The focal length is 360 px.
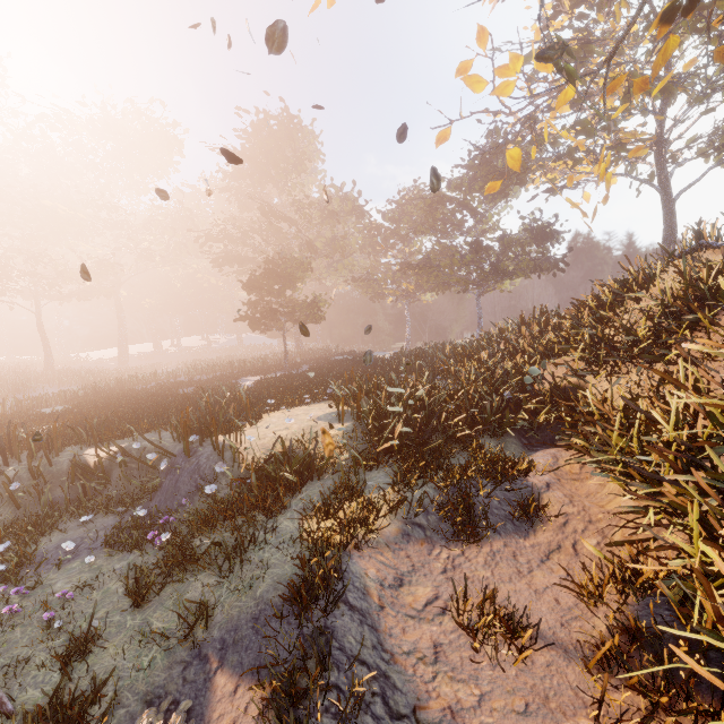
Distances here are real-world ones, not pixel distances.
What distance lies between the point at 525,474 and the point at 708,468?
315 centimetres

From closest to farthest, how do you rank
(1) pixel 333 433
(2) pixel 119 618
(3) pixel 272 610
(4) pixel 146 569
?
(3) pixel 272 610
(2) pixel 119 618
(4) pixel 146 569
(1) pixel 333 433

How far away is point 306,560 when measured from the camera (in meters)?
5.10

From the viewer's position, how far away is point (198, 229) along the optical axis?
48938mm

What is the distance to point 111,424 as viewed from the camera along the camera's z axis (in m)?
13.3

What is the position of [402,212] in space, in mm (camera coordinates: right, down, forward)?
(5169, -19293, 46594)

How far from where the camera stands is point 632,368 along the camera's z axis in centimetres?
920

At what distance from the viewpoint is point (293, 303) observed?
97.7ft

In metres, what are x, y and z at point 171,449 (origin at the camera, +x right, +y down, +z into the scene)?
(-5.34, 2.45, 10.13)

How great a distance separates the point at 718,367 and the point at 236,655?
9.18 meters

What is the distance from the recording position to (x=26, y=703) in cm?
403

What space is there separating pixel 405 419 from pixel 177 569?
624 centimetres

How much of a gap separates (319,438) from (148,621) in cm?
564

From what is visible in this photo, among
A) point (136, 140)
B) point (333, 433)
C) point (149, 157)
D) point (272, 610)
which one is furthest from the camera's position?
point (149, 157)

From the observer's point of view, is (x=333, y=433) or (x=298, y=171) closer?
(x=333, y=433)

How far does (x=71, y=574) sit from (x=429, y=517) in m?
6.46

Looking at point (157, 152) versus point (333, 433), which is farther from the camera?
point (157, 152)

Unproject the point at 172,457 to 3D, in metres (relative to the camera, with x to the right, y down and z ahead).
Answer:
(-5.06, 2.55, 9.67)

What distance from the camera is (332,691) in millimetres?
3537

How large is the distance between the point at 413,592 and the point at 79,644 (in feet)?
14.4

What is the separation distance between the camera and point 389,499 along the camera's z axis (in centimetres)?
678

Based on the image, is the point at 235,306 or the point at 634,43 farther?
the point at 235,306

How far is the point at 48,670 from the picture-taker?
444 centimetres
